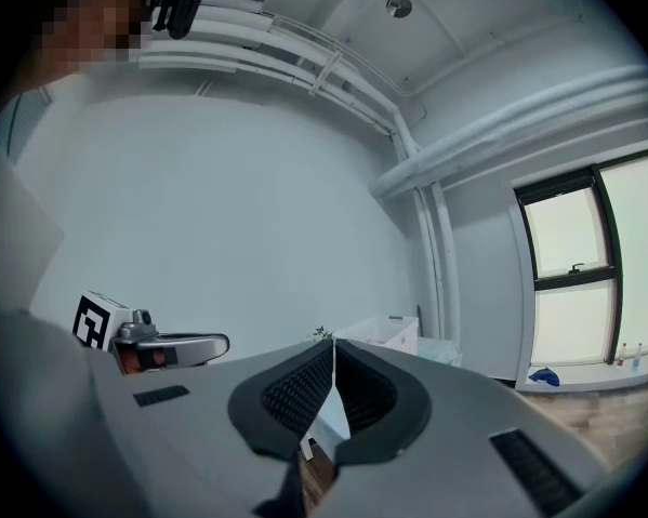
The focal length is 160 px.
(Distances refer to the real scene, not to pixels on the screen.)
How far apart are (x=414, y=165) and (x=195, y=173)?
152.4cm

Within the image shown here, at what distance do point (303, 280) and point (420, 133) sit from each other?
183.6 cm

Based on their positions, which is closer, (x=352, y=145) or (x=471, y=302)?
(x=471, y=302)

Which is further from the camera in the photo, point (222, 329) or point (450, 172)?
point (450, 172)

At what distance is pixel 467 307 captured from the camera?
1154 millimetres

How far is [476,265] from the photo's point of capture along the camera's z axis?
110.4 centimetres

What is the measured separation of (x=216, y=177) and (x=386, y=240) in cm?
146.0

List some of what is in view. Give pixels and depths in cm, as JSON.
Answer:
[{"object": "basket", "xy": [386, 330], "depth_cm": 82.3}]

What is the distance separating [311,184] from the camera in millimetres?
1168

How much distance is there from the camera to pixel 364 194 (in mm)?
1449

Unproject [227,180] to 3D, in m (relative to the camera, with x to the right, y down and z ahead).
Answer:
(-0.592, -0.478, 0.873)

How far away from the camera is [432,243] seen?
130.5cm

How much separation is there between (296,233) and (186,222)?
0.653m

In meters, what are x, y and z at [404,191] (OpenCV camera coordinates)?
(0.777, -0.659, 1.427)

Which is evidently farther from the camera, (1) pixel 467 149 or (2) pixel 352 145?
(2) pixel 352 145

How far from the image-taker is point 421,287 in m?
1.613

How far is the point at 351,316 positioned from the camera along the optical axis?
3.862ft

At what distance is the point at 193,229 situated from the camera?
75.5 cm
